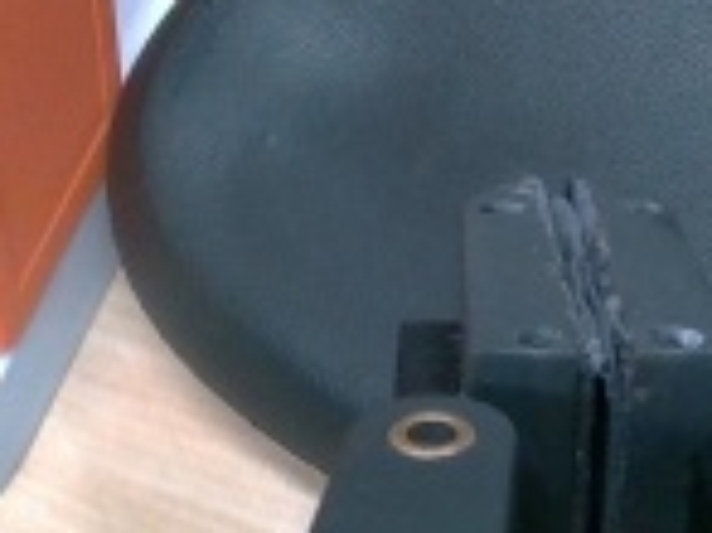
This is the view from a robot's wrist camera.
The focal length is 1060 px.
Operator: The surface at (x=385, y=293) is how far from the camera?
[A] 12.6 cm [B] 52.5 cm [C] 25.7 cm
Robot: A
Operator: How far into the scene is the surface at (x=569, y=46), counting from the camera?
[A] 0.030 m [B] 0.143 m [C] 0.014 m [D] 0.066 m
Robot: B
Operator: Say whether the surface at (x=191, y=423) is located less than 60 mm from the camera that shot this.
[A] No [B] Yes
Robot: A
